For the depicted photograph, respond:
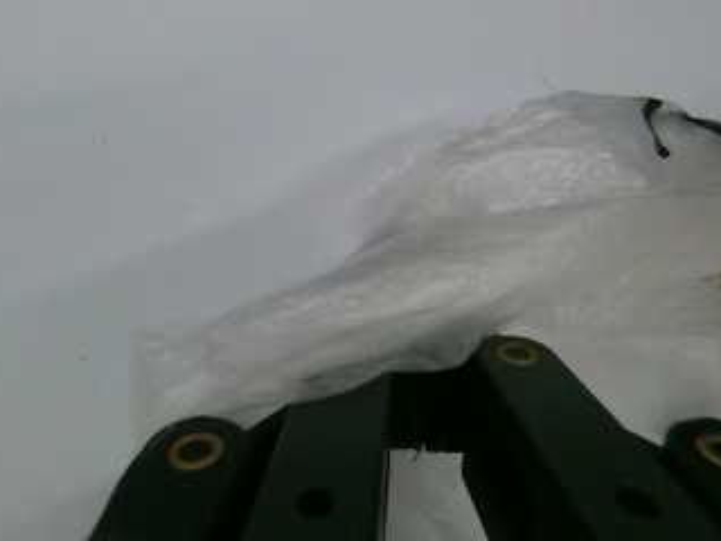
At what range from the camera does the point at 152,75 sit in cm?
12.4

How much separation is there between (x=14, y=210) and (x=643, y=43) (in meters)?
0.215

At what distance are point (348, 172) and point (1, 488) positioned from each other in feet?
0.315

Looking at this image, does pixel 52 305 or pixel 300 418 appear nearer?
pixel 300 418

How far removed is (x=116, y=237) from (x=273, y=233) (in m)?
0.034

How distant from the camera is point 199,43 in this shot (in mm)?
132

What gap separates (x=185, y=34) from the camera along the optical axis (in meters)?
0.132

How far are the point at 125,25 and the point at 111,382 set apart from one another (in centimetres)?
9.5

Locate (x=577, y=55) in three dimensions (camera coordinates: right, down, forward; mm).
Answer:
(77, -77, 174)

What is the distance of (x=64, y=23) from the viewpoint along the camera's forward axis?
4.87 inches

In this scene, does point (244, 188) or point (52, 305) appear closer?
point (52, 305)

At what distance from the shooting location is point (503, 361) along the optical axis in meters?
0.071

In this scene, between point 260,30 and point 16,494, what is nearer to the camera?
point 16,494

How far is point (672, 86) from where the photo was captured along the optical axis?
18.2 cm

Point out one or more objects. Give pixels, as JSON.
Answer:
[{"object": "film", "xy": [463, 280]}]

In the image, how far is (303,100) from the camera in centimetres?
13.3

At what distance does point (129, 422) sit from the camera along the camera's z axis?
88 mm

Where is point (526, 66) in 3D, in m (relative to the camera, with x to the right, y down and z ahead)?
(0.055, -0.068, 0.164)
